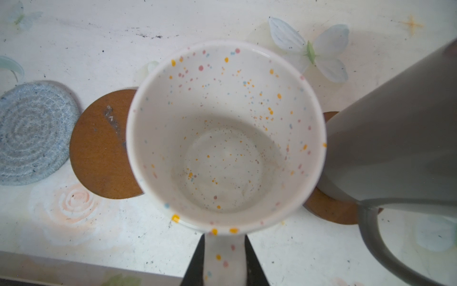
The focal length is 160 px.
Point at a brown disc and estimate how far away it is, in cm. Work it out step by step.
Position in the image: (99, 160)
Opposite edges: (101, 97), (107, 198)
Size in pixels = √((107 - 101)² + (198 - 97)²) = 101 px
Actual size ≈ 10.1 cm
Distance from the camera = focal length · actual size / size in pixels = 160 · 10.1 / 101 = 16.0 cm
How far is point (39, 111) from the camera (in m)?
0.176
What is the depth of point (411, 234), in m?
0.166
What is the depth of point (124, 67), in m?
0.194
